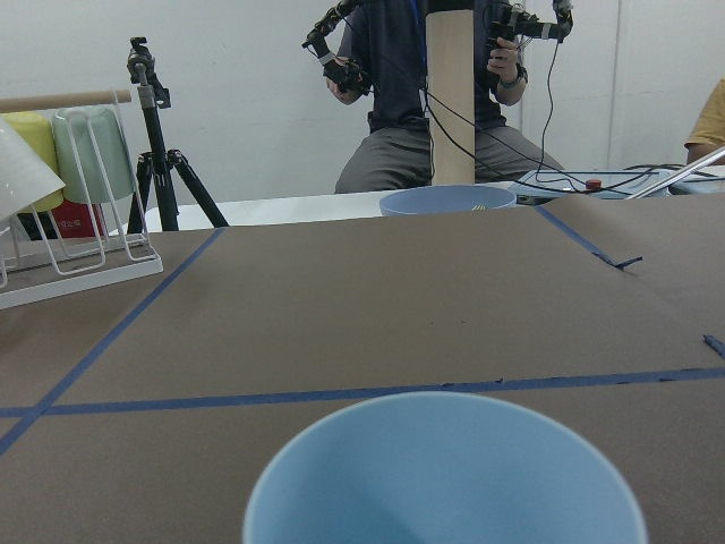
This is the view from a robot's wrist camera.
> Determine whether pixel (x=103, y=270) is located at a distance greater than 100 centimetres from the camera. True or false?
False
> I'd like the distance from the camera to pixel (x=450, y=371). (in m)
0.31
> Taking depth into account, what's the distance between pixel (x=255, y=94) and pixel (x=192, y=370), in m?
2.31
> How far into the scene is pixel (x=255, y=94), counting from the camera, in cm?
243
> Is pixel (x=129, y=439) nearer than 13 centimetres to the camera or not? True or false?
False
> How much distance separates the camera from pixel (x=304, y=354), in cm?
35
